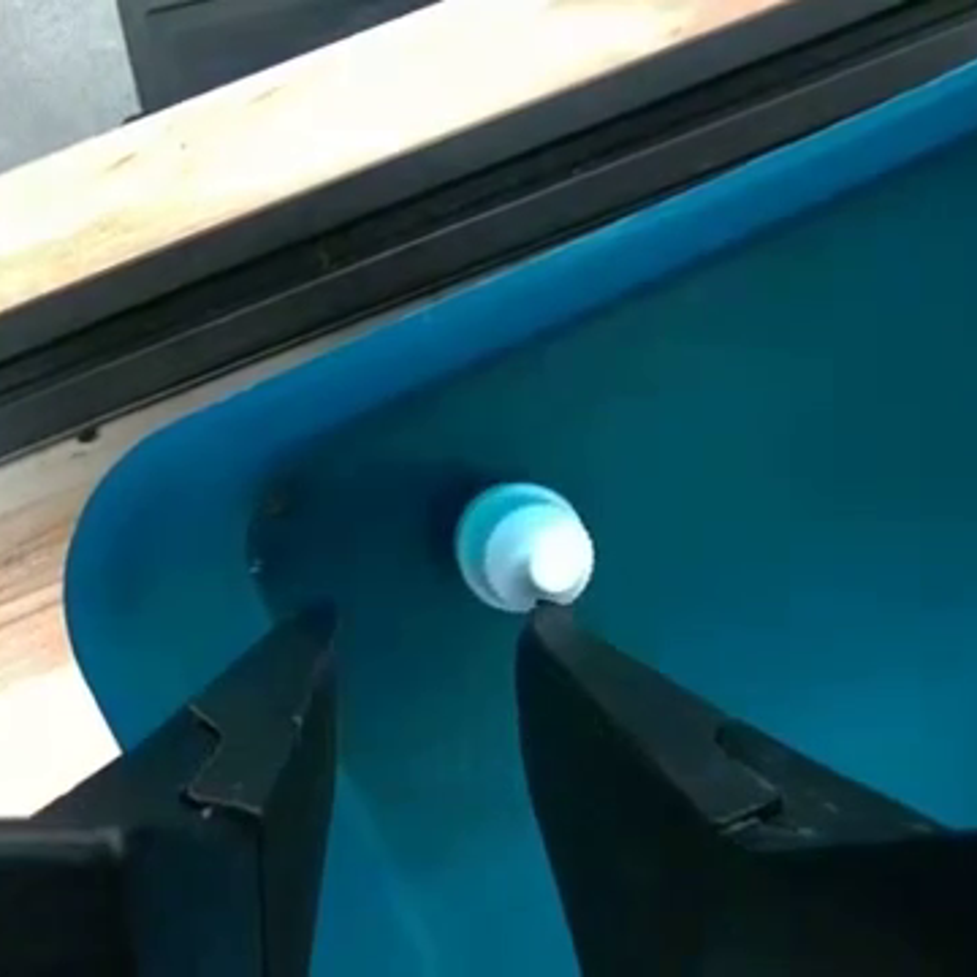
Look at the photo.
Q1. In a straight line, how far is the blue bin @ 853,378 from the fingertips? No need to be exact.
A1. approx. 10 cm

